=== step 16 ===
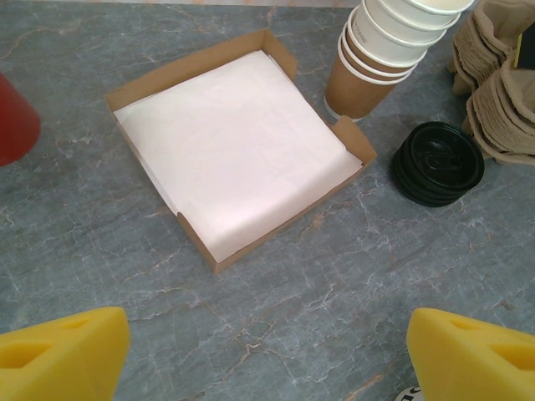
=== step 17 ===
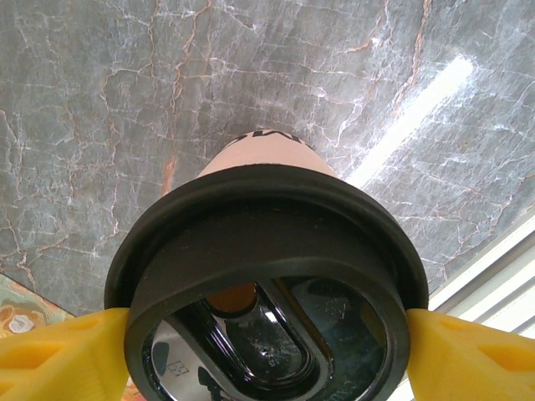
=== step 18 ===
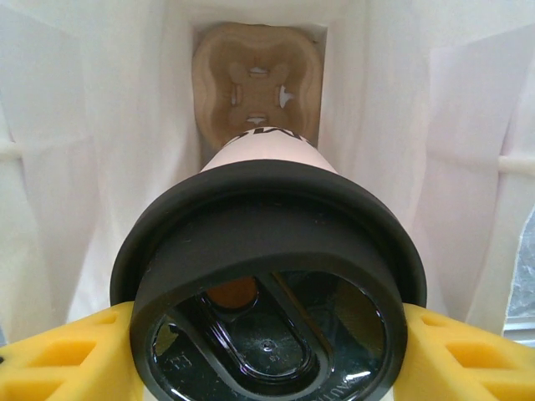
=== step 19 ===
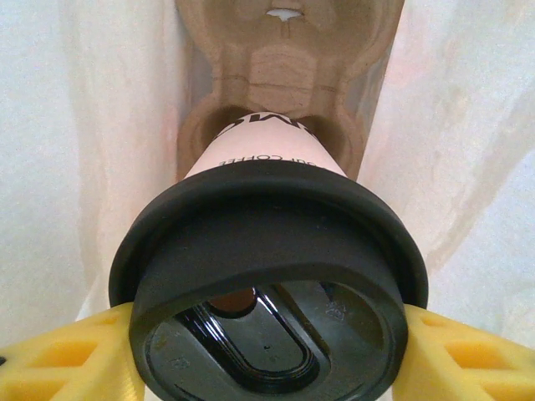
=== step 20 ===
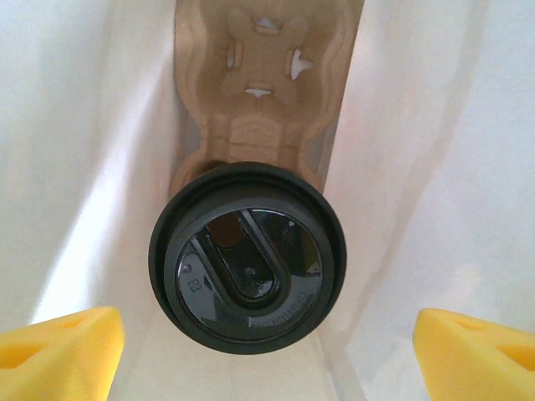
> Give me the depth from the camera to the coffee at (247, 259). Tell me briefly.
13.7 cm.
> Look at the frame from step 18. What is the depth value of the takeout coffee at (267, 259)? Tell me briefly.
It's 6.5 cm away.
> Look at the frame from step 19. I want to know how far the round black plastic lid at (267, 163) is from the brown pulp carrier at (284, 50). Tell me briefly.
Estimated: 11.2 cm.
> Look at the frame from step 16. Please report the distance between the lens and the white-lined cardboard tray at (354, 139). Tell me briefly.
37.0 cm or so.
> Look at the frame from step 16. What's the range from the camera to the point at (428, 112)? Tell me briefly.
46.4 cm, roughly.
